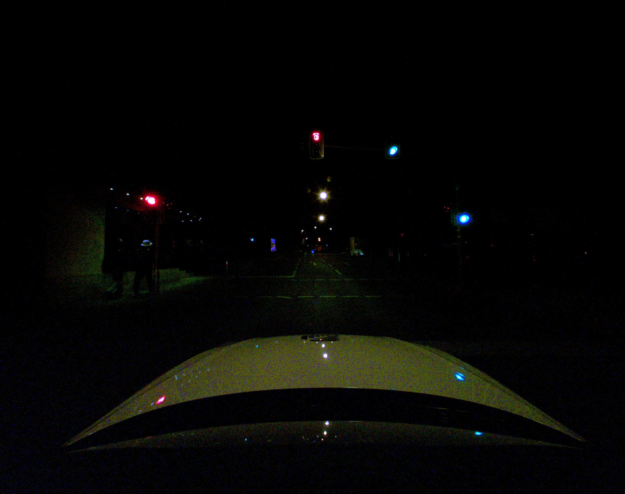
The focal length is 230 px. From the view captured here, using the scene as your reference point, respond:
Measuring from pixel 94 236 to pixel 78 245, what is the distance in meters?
0.56

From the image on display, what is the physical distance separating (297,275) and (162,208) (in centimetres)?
740

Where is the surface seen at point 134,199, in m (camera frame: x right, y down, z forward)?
(-6.09, -1.51, 7.81)

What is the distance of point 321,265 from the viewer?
20839mm

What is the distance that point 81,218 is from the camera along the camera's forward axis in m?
6.69

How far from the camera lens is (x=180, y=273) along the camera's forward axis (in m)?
11.6

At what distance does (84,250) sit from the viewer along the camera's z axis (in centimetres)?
675

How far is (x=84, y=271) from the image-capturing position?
671 cm

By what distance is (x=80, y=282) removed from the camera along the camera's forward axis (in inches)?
261

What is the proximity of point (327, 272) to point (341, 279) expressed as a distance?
140 inches

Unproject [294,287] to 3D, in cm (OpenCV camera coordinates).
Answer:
(-88, 162, 923)

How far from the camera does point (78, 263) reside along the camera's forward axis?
21.5 ft

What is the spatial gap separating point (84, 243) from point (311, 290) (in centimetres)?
687

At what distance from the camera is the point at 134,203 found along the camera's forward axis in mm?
8511

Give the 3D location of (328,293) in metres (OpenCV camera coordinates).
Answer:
(0.38, 1.59, 7.82)

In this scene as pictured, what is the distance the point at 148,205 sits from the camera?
871cm

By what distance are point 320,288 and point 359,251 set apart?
23492 mm

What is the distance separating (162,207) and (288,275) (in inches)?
282

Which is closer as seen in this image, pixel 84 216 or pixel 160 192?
pixel 84 216
